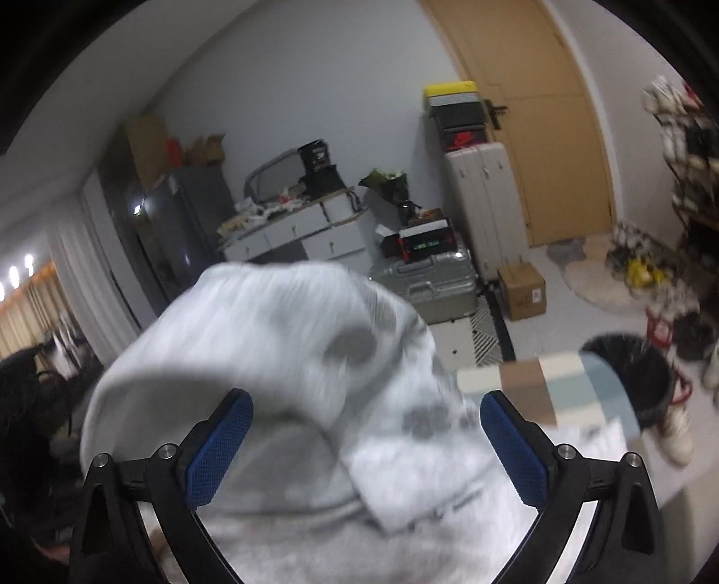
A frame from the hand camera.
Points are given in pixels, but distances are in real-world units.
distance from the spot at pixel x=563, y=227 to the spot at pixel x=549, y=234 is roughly 11 cm
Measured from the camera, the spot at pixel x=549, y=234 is 137 cm away.
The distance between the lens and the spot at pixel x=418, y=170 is 136 cm.
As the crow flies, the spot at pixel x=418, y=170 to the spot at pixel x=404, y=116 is 33 cm.
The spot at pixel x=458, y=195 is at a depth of 109 cm.
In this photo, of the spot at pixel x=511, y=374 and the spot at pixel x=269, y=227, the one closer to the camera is the spot at pixel x=511, y=374.
